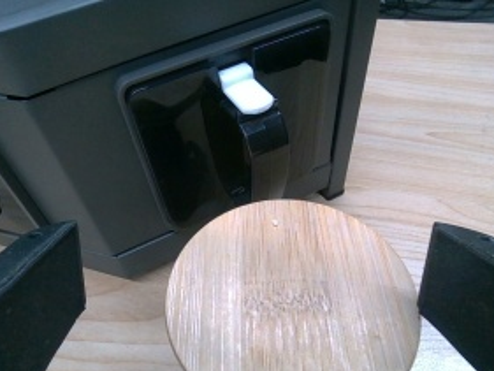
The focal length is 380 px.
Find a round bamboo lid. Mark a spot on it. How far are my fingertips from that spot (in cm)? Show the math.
Where the fingertips would meet: at (247, 233), depth ≈ 11.2 cm
Round bamboo lid: at (294, 317), depth ≈ 9.9 cm
Forward = object depth − fingertip depth = 9.9 − 11.2 = -1.3 cm
Right of the fingertips ≈ 1.1 cm
Down from the fingertips ≈ 2.1 cm
Straight-line distance = √(forward² + right² + down²) = √((-1.3)² + 1.1² + 2.1²) = 2.7 cm
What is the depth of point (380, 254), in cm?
10.8
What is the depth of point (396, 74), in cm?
31.1
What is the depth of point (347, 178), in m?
0.243
